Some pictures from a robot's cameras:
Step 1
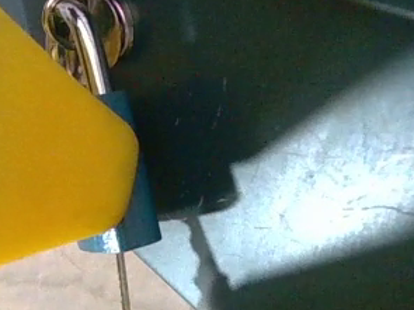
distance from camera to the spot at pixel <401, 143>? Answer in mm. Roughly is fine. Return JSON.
{"value_mm": 69}
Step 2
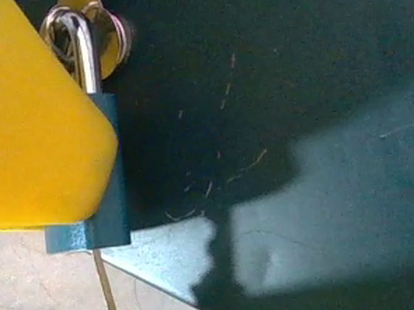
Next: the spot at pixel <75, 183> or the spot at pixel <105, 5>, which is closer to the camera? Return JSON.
{"value": "spot at pixel <75, 183>"}
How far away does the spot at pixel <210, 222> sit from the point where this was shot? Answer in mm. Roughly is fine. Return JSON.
{"value_mm": 97}
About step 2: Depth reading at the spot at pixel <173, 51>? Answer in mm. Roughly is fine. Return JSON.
{"value_mm": 94}
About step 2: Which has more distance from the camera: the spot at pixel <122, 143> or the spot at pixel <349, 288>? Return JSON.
{"value": "spot at pixel <122, 143>"}
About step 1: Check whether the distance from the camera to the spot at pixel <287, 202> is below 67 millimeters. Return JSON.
{"value": false}
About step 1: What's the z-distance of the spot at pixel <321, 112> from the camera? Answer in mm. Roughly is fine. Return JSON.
{"value_mm": 75}
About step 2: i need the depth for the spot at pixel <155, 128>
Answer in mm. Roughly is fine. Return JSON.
{"value_mm": 100}
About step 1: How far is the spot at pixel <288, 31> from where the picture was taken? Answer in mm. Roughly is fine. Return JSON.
{"value_mm": 75}
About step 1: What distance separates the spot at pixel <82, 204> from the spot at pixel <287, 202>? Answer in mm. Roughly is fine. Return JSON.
{"value_mm": 30}
